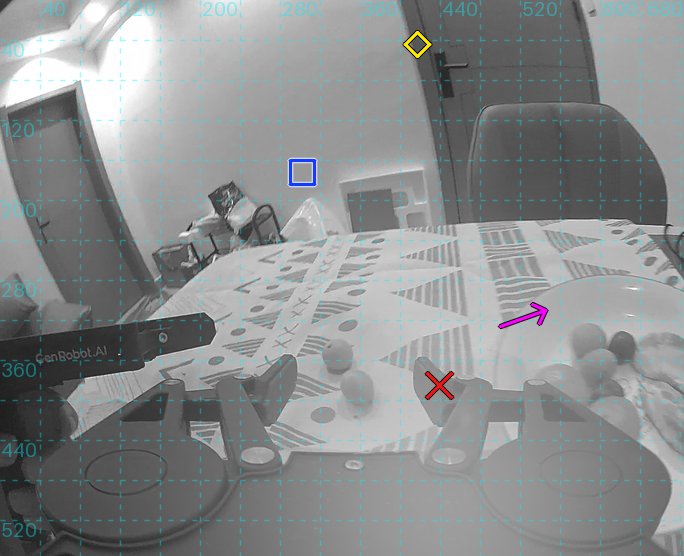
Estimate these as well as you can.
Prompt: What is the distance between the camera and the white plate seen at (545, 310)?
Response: 202 millimeters

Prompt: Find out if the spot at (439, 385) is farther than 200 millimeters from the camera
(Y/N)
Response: N

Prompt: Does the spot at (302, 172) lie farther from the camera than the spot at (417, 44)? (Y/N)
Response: Y

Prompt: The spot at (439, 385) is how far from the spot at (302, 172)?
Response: 1811 millimeters

